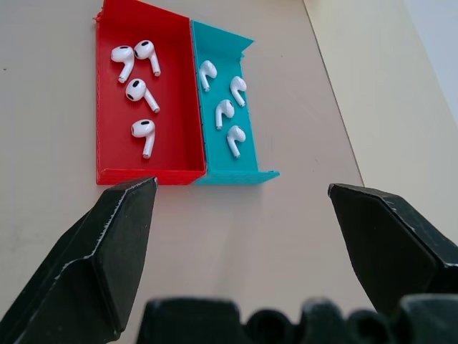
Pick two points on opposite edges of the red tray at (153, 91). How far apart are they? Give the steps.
Actual size: about 8.1 cm
Edges: (97, 92), (197, 91)
Size in pixels = sqrt((197 - 97)^2 + (92 - 91)^2) = 100 px
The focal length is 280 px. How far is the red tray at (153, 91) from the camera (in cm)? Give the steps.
Depth = focal length * actual size / size in pixels = 280 * 8.1 / 100 = 22.7 cm
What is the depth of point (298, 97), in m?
0.365
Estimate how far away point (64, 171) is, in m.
0.197
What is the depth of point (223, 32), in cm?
28.3
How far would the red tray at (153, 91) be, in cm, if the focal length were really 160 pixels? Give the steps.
Depth = focal length * actual size / size in pixels = 160 * 8.1 / 100 = 13.0 cm
